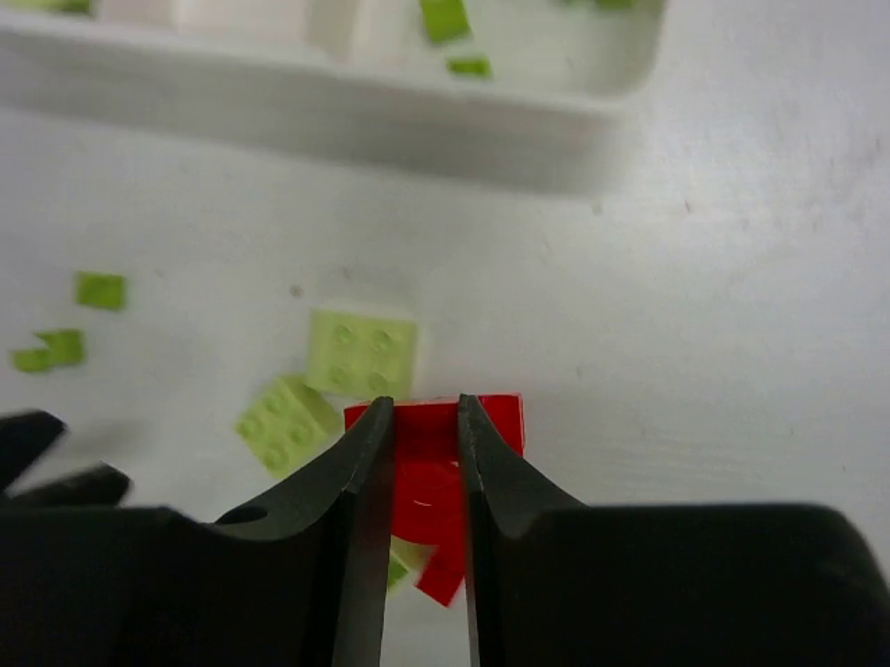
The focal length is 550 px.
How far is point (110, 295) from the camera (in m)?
0.251
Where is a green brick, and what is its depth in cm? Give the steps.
Location: (63, 341)
Endpoints: (58, 329), (62, 365)
Size in pixels = √((62 − 58)² + (365 − 329)²) = 36 px
Real size ≈ 1.7 cm
Distance = focal length × real size ÷ size in pixels = 550 × 1.7 ÷ 36 = 26.0 cm
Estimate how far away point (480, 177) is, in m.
0.219
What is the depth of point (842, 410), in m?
0.196
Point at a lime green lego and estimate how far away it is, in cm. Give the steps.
Location: (359, 355)
Endpoints: (309, 350), (414, 363)
Size in pixels = √((414 − 309)² + (363 − 350)²) = 106 px
Real size ≈ 4.3 cm
Distance = focal length × real size ÷ size in pixels = 550 × 4.3 ÷ 106 = 22.3 cm
